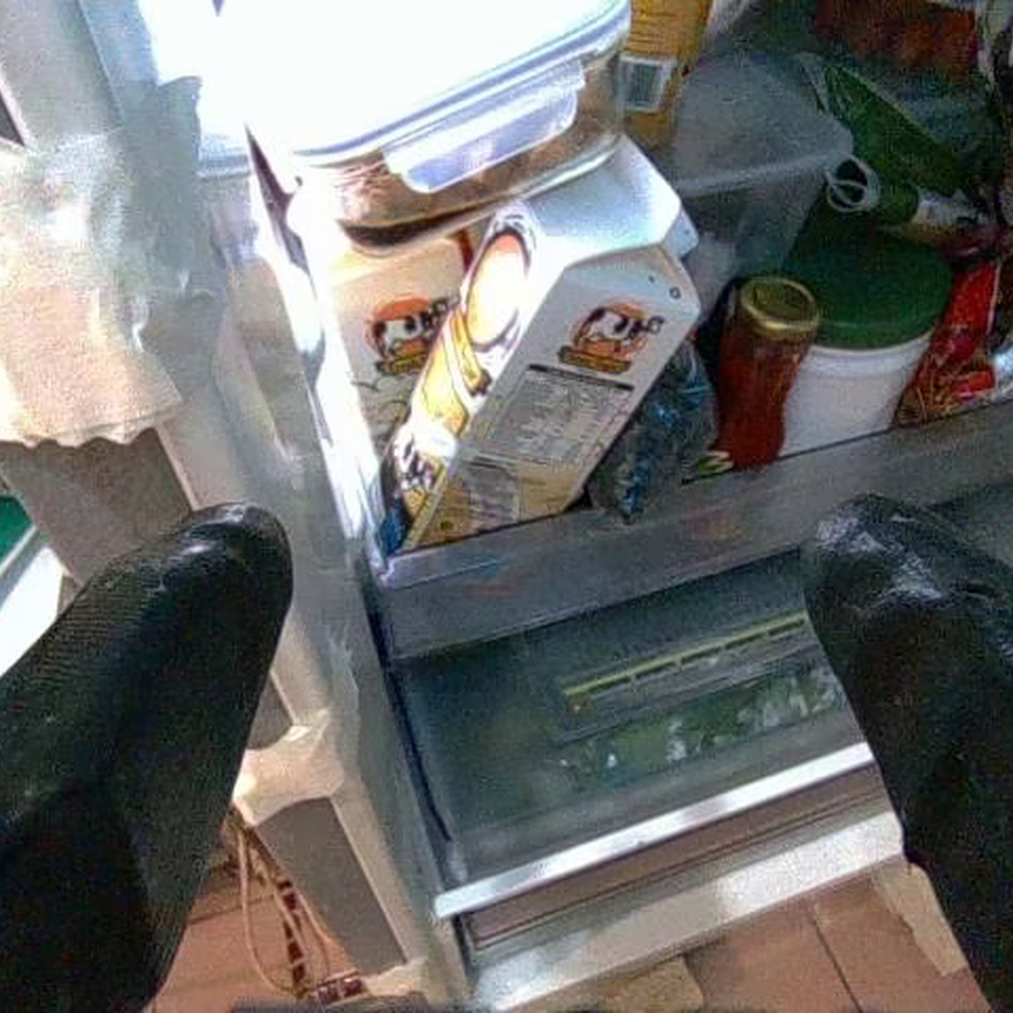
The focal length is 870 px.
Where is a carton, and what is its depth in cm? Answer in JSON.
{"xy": [577, 300], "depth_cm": 31.8}
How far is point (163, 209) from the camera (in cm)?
11.2
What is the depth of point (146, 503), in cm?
13.3
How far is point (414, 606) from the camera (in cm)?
42.2
